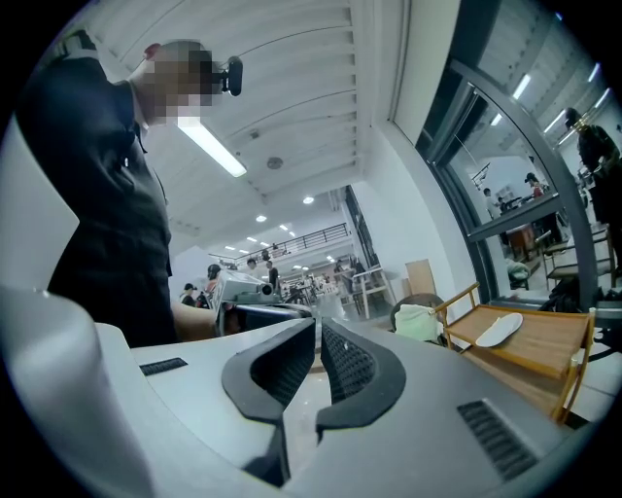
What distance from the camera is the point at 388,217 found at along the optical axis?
1.99 meters

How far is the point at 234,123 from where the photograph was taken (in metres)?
1.15

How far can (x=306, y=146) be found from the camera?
1782 mm

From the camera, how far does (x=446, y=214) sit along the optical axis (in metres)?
1.00

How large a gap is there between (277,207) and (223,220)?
1.18 m

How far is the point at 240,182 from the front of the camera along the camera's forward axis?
2.01m

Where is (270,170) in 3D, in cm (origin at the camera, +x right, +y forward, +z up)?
(-70.6, 202.6, 115.2)

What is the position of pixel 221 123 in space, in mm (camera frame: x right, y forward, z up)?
(-989, 1081, 1272)

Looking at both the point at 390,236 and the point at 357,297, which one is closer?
the point at 390,236

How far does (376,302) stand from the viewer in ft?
8.45

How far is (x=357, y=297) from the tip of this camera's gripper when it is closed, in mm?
2757

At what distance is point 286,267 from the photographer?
4094 mm

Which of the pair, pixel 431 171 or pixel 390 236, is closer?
pixel 431 171

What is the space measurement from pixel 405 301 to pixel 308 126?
226.4 cm

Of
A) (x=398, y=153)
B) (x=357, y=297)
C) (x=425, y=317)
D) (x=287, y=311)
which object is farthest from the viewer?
(x=357, y=297)

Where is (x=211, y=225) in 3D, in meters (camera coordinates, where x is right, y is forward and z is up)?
(-2.240, 2.703, 0.459)

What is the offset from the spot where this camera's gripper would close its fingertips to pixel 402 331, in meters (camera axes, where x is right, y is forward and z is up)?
(0.732, 0.941, -0.664)

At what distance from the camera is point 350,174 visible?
238.3 centimetres

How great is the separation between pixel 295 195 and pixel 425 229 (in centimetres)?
203.5

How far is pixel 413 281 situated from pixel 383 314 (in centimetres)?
79.1

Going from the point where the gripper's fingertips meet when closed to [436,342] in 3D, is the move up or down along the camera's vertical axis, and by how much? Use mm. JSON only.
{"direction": "down", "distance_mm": 672}

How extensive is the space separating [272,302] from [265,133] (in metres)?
1.92

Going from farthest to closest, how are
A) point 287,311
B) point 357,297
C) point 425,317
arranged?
point 357,297 → point 425,317 → point 287,311

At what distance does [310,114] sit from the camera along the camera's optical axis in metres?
1.33

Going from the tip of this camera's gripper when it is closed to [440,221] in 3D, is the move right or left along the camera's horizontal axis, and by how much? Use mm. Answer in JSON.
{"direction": "right", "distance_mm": 1039}

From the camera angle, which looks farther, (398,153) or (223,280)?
(398,153)

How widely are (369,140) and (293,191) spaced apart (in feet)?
4.79
